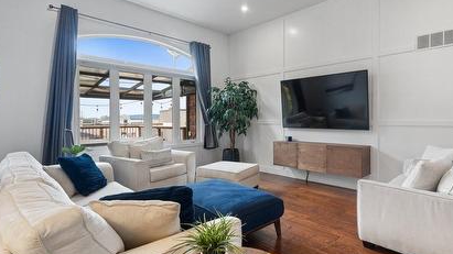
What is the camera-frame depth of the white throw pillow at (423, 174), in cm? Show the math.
Opposite edges: (401, 185), (451, 164)
Real span across the view ≈ 41.6 cm
Apparent span = √((451 − 401)² + (185 − 164)²) = 54 px
Focal length ≈ 240 px
Depth = focal length × real span ÷ apparent span = 240 × 41.6 ÷ 54 = 184.9 cm
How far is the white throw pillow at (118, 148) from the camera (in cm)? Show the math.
Opposite edges: (107, 145), (130, 145)
Real span across the view ≈ 31.8 cm
Apparent span = 130 − 107 = 23 px
Depth = focal length × real span ÷ apparent span = 240 × 31.8 ÷ 23 = 331.8 cm
